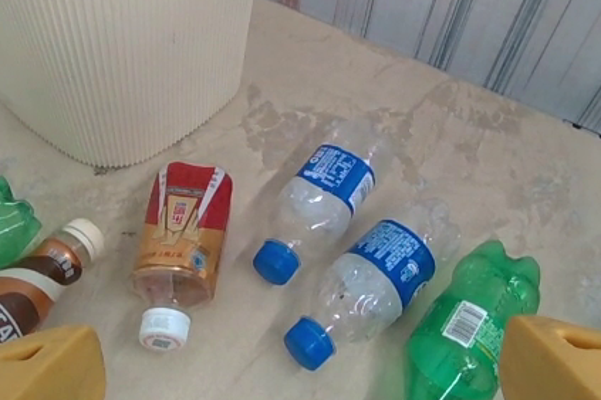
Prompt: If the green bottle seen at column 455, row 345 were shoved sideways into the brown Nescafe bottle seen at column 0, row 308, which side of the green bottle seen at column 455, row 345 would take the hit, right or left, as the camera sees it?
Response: Left.

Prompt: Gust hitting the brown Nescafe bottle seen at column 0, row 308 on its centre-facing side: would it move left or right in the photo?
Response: Left.

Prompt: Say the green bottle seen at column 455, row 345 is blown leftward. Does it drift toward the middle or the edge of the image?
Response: The middle.

